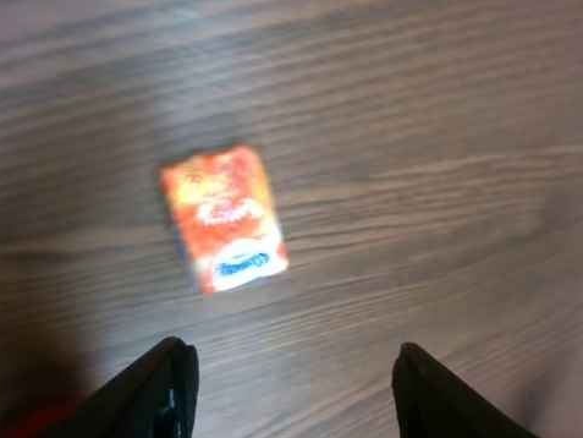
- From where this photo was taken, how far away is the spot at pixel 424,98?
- around 265mm
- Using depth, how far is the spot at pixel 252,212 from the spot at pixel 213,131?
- around 52mm
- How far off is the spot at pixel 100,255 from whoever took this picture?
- around 218mm
